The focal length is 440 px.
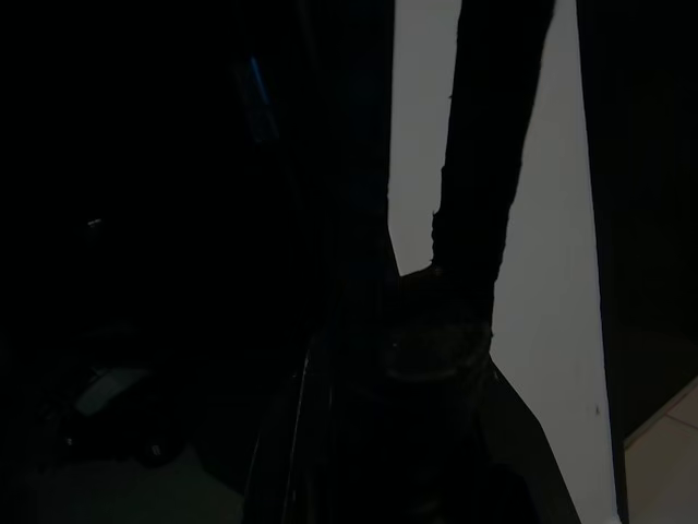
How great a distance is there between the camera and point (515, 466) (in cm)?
6.8

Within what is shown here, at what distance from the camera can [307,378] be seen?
7.8 cm

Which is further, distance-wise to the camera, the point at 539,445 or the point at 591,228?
the point at 591,228

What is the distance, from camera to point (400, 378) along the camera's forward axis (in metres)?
0.067

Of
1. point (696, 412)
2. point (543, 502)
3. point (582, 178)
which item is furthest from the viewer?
point (696, 412)

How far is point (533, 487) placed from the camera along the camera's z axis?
66 mm

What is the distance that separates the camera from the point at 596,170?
1.811 feet

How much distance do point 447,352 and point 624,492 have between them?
958 millimetres

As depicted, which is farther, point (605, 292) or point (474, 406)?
point (605, 292)

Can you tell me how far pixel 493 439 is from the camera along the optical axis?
0.070 m

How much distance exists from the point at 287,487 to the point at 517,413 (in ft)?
0.131

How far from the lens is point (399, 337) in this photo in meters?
0.069

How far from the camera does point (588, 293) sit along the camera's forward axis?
60.2 centimetres

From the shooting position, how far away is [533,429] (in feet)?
0.246

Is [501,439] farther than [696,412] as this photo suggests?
No

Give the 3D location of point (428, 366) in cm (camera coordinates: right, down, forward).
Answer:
(1.2, 1.7, 6.7)

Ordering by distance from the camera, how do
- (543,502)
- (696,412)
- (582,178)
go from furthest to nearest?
1. (696,412)
2. (582,178)
3. (543,502)

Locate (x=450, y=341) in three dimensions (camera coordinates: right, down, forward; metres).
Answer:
(0.016, 0.013, 0.070)

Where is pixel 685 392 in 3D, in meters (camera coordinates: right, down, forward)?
(0.785, 0.318, 1.024)

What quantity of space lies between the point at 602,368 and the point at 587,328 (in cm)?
9.6

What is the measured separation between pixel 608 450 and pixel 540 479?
84.7 centimetres

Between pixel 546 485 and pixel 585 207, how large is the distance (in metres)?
0.559
